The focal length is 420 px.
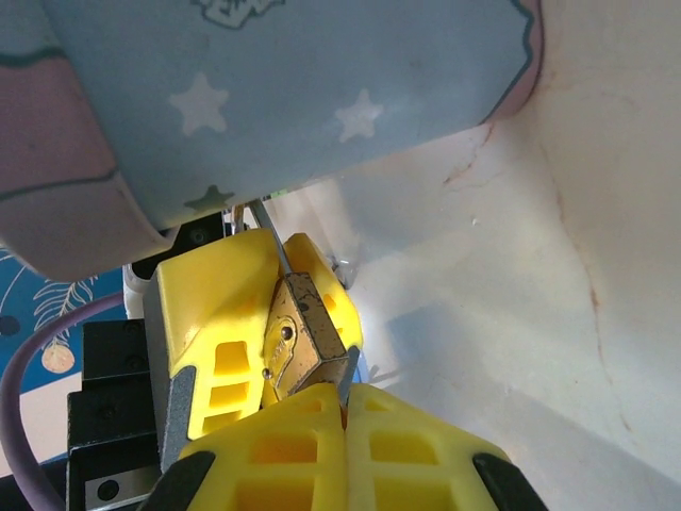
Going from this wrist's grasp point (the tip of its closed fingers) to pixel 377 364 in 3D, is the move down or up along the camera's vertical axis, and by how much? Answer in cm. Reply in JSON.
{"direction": "down", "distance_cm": 4.3}

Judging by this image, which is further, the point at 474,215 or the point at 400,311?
the point at 400,311

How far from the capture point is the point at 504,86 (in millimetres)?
62

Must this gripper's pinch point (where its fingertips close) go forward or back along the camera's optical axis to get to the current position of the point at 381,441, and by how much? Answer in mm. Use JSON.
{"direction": "back", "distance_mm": 23}

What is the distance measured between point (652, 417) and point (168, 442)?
10.9cm

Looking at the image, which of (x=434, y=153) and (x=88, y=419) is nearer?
(x=434, y=153)

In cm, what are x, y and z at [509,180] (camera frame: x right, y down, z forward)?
(3.2, -1.4, 7.8)

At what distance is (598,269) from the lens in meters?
0.064

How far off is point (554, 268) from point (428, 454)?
3.9cm

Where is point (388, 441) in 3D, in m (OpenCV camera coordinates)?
(0.009, 0.032, 0.072)

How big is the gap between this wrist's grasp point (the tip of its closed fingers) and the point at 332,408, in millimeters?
17

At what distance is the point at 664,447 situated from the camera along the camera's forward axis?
0.211ft

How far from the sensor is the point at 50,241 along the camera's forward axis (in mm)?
51

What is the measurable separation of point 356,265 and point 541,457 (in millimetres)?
150

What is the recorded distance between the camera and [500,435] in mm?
125

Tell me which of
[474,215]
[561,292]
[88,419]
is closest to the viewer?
[561,292]

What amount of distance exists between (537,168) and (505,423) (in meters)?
0.081

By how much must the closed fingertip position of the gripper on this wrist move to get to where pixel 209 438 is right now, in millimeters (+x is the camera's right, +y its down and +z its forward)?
(-22, -4, -26)

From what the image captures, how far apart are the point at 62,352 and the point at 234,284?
0.776 meters

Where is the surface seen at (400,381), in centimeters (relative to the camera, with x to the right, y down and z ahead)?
(3.6, 7.2, 23.9)

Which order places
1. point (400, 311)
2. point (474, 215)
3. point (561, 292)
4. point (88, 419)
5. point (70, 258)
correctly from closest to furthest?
point (70, 258) < point (561, 292) < point (474, 215) < point (88, 419) < point (400, 311)

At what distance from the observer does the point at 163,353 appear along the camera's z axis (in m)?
0.110

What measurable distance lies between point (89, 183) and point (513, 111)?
63 millimetres

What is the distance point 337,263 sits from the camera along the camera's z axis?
301 mm

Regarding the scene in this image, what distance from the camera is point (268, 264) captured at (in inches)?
4.07

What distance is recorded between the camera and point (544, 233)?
0.074 m

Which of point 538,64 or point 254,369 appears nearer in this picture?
point 538,64
